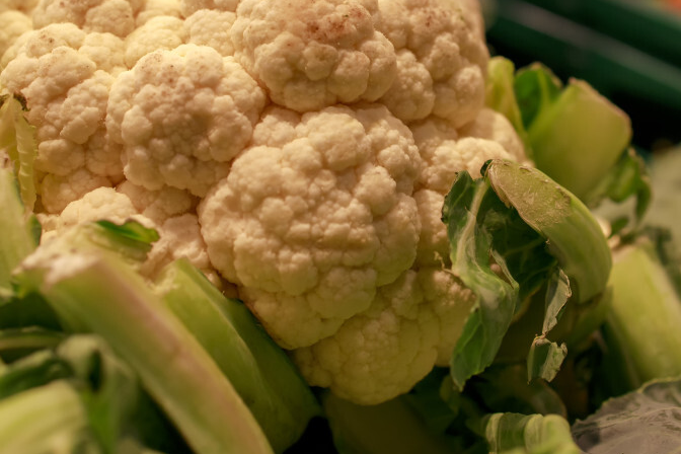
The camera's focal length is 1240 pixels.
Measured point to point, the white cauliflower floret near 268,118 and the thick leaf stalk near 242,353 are 3 in apart.
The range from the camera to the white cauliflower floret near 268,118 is 14 in.
